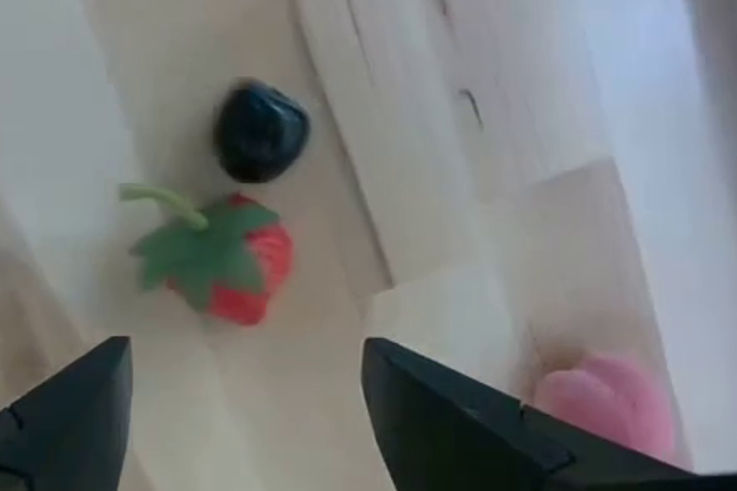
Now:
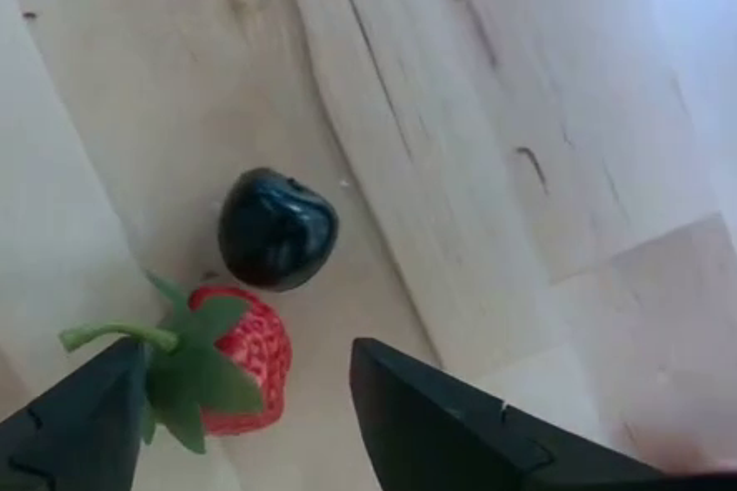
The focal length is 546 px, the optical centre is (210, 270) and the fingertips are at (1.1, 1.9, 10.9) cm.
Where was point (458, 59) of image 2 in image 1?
[417, 6]
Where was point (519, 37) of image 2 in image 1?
out of view
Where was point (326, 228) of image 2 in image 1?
[300, 130]
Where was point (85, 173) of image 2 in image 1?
[102, 78]
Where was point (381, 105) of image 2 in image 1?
[350, 35]
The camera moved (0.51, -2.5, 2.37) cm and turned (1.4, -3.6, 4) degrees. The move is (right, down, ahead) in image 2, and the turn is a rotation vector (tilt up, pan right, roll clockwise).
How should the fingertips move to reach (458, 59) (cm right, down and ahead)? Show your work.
Match in image 1: (417, 6)
Lens distortion: small
With the camera's turn undone = (417, 6) rotated by (-1.4, 3.6, -4) degrees = (436, 1)
Parallax in y = 1 - 59 = -58 px
Pixels from centre = 1 - 270 = -269 px
Depth = (focal length * move down - pixels from centre * move ahead) / parallax = (546 * (-2.5) - (-269) * 2.37) / (-58) = (-1365 - (-637.53)) / (-58) = -727.47 / (-58) = 12.5 cm
Right of the camera = (x - centre x) * depth / focal length = (458 - 210) * 12.5 / 546 = 5.7 cm
Down from the camera = (y - centre y) * depth / focal length = (59 - 270) * 12.5 / 546 = -4.8 cm
From the fingertips = (right, down, depth) - fingertips = (5.7, -4.8, 12.5) - (1.1, 1.9, 10.9) = (4.6, -6.7, 1.6) cm
Between the fingers? no
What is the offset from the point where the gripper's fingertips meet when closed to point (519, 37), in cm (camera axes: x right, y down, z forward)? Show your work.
Match in image 1: out of view, so can't triangulate
Estimated depth ~ 12.5 cm
Right of the camera = (x - centre x) * depth / focal length = (519 - 210) * 12.5 / 546 = 7.1 cm
Down from the camera = (y - centre y) * depth / focal length = (37 - 270) * 12.5 / 546 = -5.3 cm
From the fingertips = (right, down, depth) - fingertips = (7.1, -5.3, 12.5) - (1.1, 1.9, 10.9) = (6.0, -7.2, 1.6) cm
Between the fingers? no
